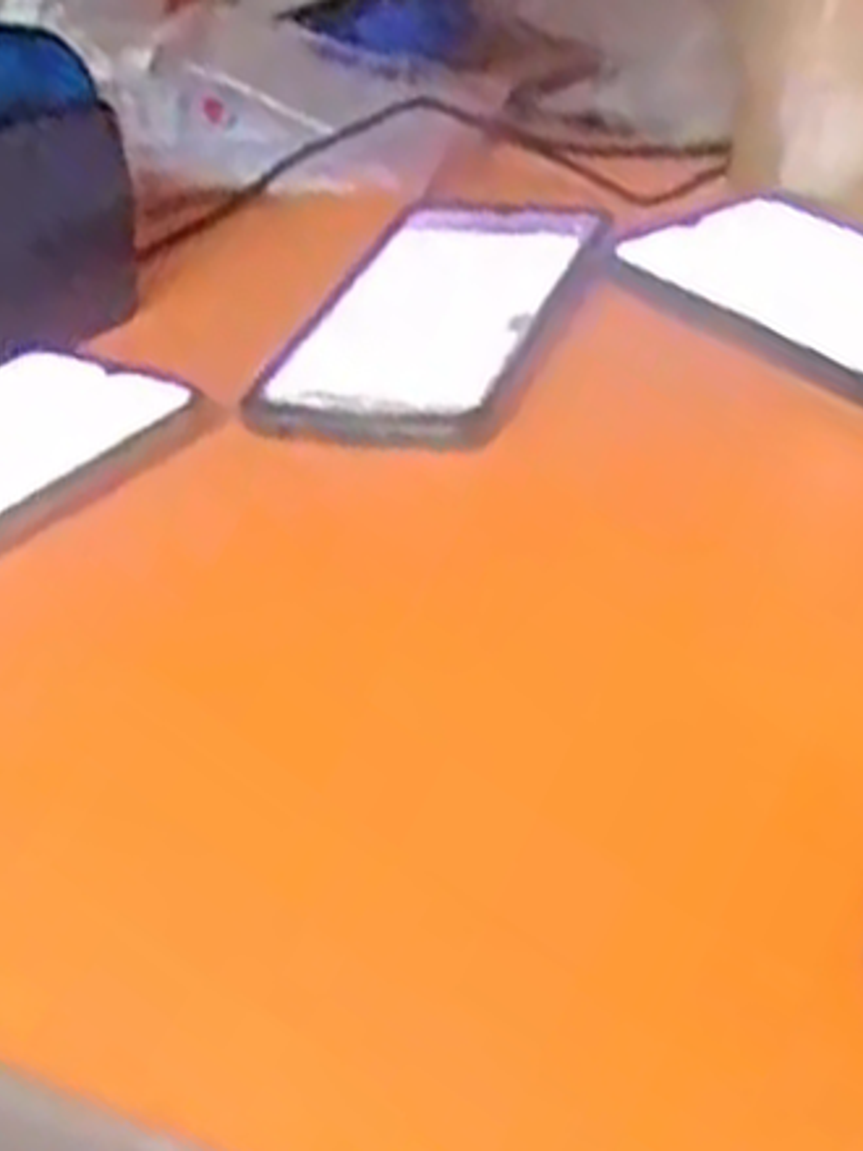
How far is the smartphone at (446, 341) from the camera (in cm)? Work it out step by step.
Opposite edges: (245, 417), (605, 219)
Physical size parallel to the image plane ≈ 13.5 cm
Apparent size = √((605 − 245)² + (417 − 219)²) = 411 px
Focal length ≈ 2050 px
Distance from the camera = focal length × physical size ÷ apparent size = 2050 × 13.5 ÷ 411 = 67.3 cm
